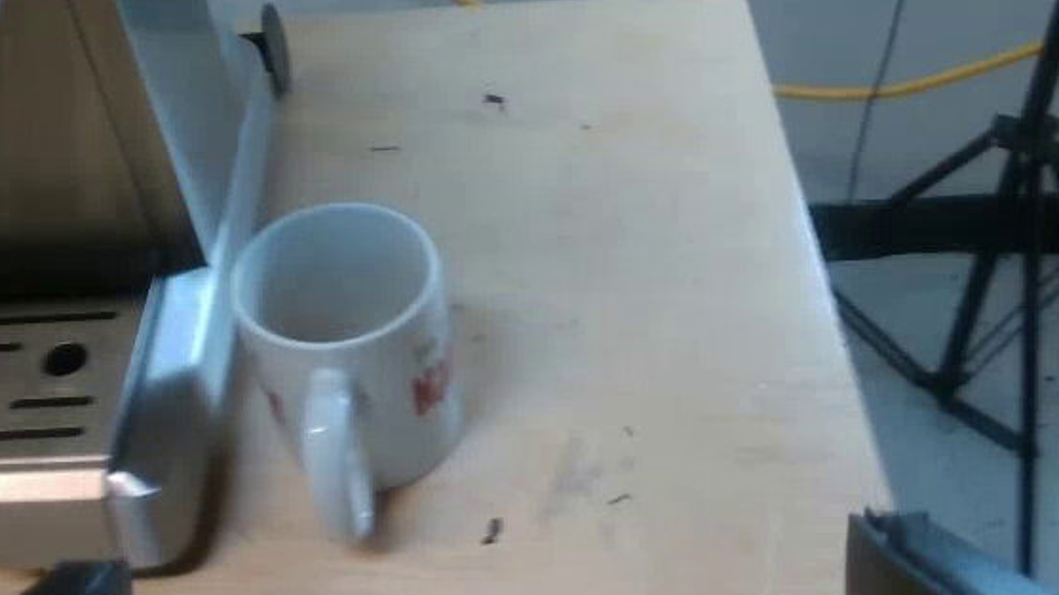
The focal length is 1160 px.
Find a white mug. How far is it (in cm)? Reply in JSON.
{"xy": [339, 287], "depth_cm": 50.3}
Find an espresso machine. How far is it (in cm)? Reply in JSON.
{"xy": [56, 124], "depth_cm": 46.8}
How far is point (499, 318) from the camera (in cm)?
56.3
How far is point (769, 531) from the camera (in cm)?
47.2
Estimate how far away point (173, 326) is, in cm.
49.7
